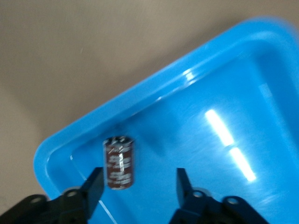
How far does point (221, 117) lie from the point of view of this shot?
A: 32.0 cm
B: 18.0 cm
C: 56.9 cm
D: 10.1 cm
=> B
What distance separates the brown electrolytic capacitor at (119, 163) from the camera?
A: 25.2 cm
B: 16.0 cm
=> B
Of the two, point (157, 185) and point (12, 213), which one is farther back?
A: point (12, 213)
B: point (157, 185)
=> B
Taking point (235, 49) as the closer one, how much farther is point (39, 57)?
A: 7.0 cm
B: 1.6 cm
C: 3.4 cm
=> C
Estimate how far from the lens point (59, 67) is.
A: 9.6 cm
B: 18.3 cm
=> B
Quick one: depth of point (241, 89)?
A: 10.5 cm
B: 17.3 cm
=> B
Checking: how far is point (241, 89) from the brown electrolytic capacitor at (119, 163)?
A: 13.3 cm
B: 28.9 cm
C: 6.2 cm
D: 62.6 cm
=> A
